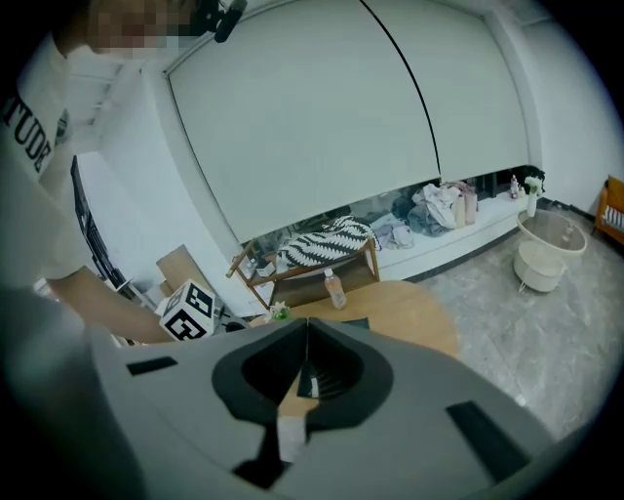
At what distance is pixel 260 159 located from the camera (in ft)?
2.99

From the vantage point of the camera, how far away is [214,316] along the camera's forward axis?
218 millimetres

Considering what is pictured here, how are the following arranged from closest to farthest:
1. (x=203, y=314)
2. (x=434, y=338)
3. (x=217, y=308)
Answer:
(x=203, y=314) → (x=217, y=308) → (x=434, y=338)

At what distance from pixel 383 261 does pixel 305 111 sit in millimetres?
1154

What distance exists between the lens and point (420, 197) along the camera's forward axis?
1.00 meters

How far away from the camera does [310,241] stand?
31.59 inches

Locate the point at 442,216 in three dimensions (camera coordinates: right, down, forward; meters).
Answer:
(0.921, -0.220, 0.812)

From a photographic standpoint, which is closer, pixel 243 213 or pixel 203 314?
pixel 203 314

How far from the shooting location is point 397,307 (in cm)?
54.6

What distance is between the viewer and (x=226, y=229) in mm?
1134

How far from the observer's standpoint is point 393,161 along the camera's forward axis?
2.822ft

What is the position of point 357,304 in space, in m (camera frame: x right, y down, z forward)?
(0.223, 0.262, 0.647)

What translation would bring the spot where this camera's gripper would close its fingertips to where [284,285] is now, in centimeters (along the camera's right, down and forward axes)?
(-17.4, 21.5, 91.8)

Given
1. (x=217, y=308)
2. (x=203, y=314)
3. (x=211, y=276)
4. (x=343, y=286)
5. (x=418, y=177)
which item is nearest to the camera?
(x=203, y=314)

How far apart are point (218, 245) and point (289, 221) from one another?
0.57 meters

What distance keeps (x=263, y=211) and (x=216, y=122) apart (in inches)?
30.75

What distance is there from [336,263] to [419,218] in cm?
78.2

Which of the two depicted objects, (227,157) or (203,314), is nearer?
(203,314)

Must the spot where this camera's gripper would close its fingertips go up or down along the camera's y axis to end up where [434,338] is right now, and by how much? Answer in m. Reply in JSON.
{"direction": "down", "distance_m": 0.260}

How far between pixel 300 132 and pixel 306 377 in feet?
4.11

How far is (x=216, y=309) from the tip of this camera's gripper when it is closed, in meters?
0.21

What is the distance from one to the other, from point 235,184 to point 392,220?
128.0cm

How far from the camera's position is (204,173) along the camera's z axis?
0.96 metres

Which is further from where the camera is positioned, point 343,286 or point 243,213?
point 243,213

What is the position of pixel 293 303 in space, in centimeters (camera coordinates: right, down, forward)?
(-9.1, 31.9, 82.1)

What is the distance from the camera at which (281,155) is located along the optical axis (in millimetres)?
896

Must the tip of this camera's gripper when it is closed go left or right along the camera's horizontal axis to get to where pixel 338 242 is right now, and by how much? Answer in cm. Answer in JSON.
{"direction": "right", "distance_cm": 12.9}
